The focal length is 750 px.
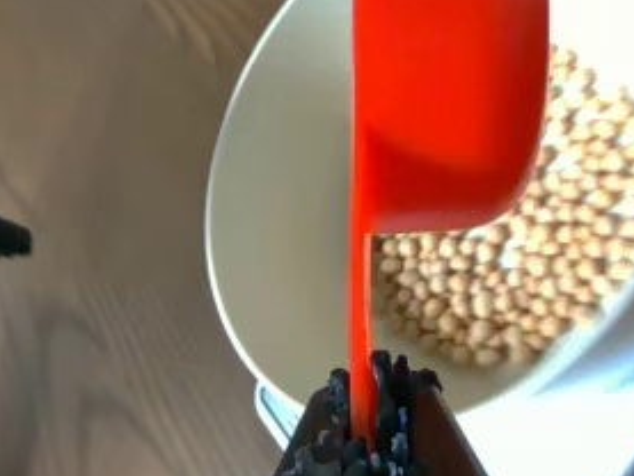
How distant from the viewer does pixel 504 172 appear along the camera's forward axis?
3.98 inches

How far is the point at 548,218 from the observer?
23.6 cm

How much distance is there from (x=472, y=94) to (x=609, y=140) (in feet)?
0.505

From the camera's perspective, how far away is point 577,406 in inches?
9.24

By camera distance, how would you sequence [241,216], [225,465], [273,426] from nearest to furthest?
[241,216], [273,426], [225,465]

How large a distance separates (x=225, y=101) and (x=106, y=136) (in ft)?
0.438

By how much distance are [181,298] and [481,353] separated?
0.749ft

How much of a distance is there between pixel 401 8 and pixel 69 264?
46.9 centimetres

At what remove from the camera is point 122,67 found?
0.554 m

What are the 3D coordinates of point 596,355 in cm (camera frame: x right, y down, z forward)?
(6.6, 2.7, 17.3)

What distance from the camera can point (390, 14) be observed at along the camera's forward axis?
3.75 inches

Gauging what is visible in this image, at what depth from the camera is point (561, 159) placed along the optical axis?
241mm

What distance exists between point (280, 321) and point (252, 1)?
0.908 ft

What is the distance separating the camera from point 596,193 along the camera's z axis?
22.8 cm

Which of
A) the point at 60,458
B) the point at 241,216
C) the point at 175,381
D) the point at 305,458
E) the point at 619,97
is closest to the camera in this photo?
the point at 305,458

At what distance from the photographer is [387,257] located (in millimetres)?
275

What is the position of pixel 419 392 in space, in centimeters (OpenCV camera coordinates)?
(1.2, 1.8, 8.6)

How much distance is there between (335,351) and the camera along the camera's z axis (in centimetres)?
24.7

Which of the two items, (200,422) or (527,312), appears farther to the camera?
(200,422)

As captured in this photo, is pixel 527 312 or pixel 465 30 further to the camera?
pixel 527 312

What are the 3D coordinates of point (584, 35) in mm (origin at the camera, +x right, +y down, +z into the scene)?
(90, -67, 239)

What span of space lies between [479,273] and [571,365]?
8.7 cm

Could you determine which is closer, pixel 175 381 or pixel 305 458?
pixel 305 458
